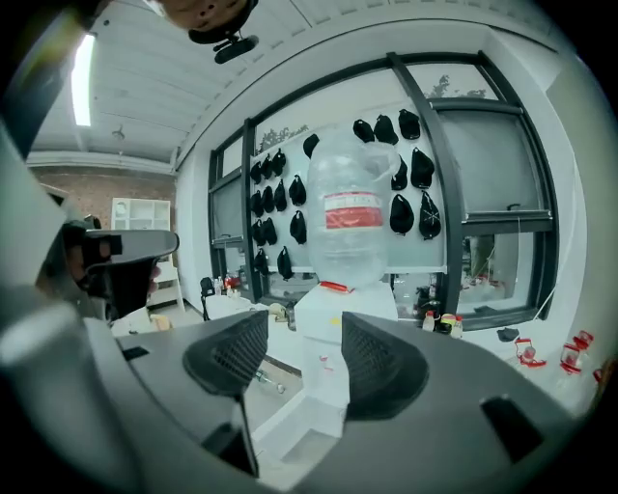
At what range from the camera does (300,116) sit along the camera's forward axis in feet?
3.79

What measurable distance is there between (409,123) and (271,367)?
2075 mm

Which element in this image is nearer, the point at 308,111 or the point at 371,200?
the point at 371,200

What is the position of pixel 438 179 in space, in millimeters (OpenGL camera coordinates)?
(777, 372, -661)

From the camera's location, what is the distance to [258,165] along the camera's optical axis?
1389mm

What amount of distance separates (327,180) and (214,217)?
2043 mm

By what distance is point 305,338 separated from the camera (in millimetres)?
427

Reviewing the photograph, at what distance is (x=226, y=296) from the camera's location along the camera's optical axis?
1627mm

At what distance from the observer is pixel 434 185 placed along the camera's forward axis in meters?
0.69

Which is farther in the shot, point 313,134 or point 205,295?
point 205,295

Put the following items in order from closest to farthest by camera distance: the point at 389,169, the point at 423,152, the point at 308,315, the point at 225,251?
1. the point at 389,169
2. the point at 308,315
3. the point at 423,152
4. the point at 225,251

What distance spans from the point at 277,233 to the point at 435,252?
4.088ft

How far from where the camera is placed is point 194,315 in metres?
1.76

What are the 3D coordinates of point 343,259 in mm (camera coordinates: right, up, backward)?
(94, -46, -391)

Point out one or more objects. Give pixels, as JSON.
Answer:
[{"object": "large clear bottle", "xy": [352, 218]}, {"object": "white water dispenser", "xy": [326, 332]}]

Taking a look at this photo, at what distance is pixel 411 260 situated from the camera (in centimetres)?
81.8

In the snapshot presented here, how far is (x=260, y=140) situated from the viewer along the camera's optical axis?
57.14 inches

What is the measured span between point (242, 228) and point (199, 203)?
1.02m
